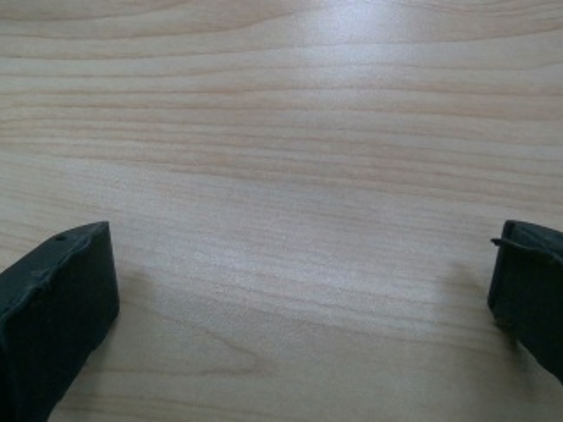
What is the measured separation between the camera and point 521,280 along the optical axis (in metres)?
0.08

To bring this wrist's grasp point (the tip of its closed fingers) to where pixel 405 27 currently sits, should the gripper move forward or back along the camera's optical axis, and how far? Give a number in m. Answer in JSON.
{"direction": "forward", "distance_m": 0.034}

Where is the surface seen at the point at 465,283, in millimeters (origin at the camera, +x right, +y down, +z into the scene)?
(48, 19, 101)

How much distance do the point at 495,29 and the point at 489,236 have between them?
8.9cm

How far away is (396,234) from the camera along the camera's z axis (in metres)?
0.11

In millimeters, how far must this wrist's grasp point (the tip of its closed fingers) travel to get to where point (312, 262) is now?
12

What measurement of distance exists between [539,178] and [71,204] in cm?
14.0

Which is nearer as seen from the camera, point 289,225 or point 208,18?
point 289,225

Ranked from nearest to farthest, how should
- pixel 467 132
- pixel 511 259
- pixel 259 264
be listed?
1. pixel 511 259
2. pixel 259 264
3. pixel 467 132

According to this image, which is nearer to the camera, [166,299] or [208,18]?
[166,299]

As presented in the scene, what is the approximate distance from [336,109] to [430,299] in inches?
2.60

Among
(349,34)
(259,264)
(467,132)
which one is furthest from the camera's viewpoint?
(349,34)

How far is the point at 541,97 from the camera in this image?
132 millimetres

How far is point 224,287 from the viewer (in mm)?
100

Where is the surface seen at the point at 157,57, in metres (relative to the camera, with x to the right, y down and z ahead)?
(-0.045, -0.056, 0.137)

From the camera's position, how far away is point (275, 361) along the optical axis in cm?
9.2

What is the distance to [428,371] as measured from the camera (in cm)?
9.1

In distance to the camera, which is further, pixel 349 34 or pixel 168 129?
pixel 349 34

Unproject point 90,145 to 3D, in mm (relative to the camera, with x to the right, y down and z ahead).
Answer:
(-61, -21, 119)

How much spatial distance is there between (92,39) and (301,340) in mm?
131

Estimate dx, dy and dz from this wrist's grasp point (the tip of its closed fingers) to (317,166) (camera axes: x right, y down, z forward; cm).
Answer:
(0.5, -2.0, 0.5)

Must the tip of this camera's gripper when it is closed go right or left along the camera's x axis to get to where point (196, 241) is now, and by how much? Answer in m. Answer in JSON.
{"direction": "left", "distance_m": 0.029}

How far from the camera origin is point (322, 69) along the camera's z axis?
0.445ft

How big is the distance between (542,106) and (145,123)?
0.434 feet

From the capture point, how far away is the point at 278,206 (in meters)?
0.11

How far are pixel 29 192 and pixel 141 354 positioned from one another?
61 mm

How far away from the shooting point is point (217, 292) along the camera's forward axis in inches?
3.89
